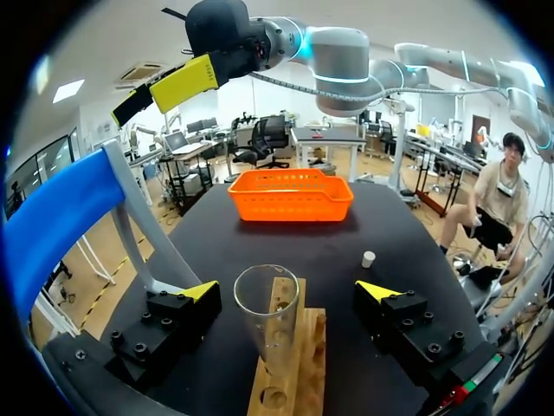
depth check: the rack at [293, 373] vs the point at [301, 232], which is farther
the point at [301, 232]
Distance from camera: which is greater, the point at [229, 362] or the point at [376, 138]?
the point at [376, 138]
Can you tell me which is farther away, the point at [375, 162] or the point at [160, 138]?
the point at [375, 162]
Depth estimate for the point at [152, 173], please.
approximately 3.79 m
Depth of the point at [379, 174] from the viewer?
approximately 2.92 m
